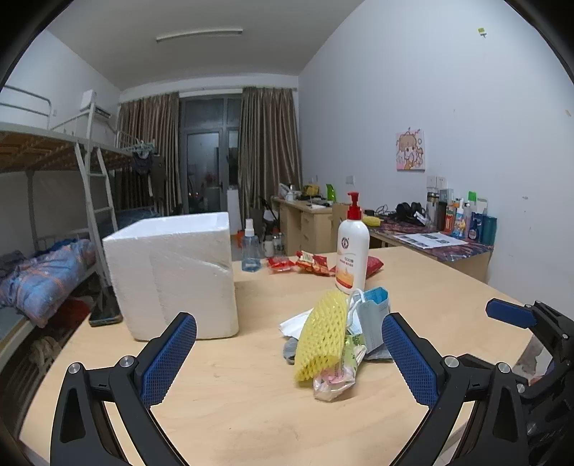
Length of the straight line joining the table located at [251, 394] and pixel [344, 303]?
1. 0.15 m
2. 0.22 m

1

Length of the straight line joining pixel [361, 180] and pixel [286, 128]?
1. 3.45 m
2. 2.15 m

2

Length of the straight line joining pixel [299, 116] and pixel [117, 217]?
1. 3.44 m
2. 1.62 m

1

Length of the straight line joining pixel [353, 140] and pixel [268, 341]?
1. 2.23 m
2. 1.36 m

1

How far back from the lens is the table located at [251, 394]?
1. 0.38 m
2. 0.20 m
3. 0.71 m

2

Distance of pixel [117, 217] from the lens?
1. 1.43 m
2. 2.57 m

2

